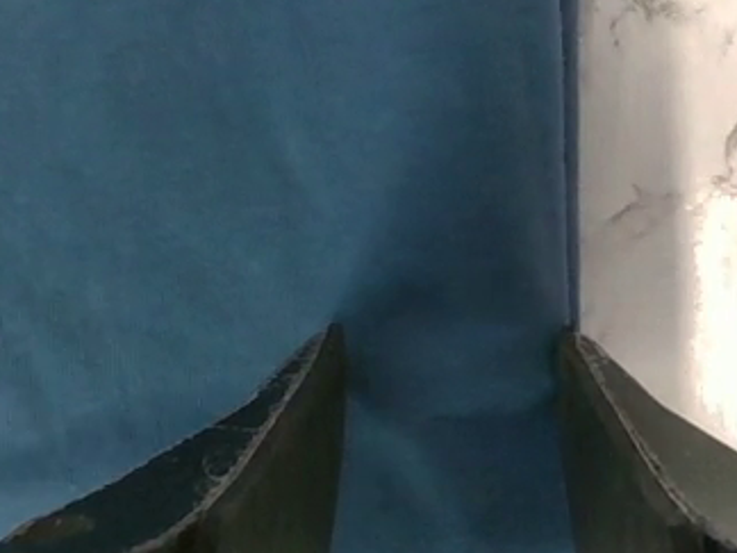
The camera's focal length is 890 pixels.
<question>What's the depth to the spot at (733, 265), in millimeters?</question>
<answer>143mm from the camera.</answer>
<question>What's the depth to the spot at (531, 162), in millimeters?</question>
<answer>138mm from the camera.</answer>
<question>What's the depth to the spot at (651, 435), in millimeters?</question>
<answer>96mm from the camera.</answer>
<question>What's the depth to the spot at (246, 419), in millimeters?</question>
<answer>108mm from the camera.</answer>
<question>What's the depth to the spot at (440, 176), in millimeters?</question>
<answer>140mm from the camera.</answer>
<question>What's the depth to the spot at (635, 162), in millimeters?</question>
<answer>143mm from the camera.</answer>
